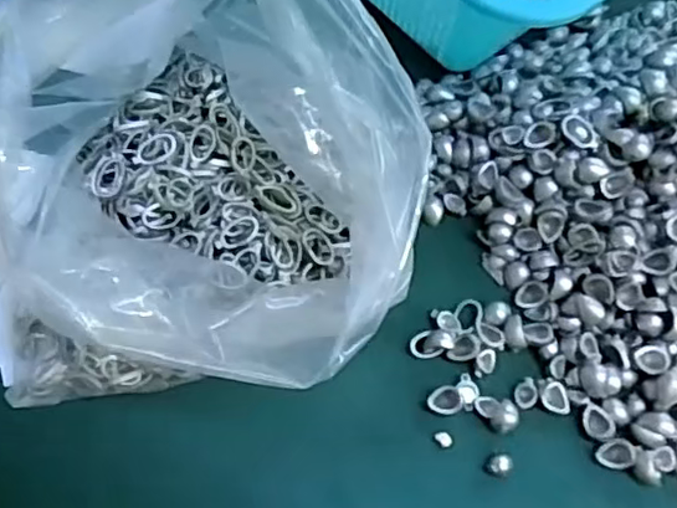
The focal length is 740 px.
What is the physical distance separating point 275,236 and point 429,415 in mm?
86

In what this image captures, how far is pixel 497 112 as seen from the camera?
322 millimetres

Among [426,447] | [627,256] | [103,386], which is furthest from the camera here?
[627,256]

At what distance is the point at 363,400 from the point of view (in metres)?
0.272

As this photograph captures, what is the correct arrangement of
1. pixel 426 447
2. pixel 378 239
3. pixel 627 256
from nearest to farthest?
pixel 378 239 < pixel 426 447 < pixel 627 256

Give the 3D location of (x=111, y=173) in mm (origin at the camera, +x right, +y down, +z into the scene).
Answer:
(-85, -30, 265)

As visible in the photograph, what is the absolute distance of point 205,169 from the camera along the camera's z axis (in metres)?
0.273

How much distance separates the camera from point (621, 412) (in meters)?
0.292

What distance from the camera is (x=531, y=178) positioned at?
0.313 metres

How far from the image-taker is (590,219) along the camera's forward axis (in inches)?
12.06

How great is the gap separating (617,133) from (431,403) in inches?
5.25

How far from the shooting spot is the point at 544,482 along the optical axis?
0.280 meters

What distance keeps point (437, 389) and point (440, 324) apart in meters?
0.026

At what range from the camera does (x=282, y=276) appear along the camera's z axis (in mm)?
268

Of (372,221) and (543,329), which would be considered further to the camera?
(543,329)

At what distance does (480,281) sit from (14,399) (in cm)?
18.4

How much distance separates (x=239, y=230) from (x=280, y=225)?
0.050ft

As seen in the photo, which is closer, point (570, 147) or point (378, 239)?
point (378, 239)

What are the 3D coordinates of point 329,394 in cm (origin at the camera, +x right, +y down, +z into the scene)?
(-0.4, 5.0, 26.9)

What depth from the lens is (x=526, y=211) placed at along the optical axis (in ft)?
1.025

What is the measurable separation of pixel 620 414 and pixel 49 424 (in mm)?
207

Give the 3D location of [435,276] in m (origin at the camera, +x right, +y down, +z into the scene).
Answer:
(0.038, 0.009, 0.306)

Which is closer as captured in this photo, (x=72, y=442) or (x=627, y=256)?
(x=72, y=442)
